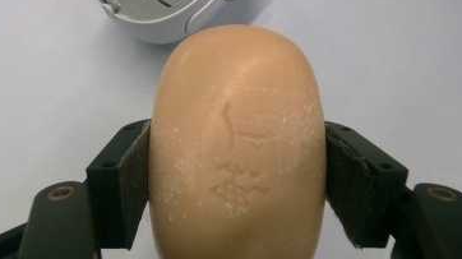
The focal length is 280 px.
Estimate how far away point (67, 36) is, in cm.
22.3
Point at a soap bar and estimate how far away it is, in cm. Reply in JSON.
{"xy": [238, 147], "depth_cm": 8.1}
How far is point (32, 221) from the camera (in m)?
0.06
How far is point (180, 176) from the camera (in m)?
0.08
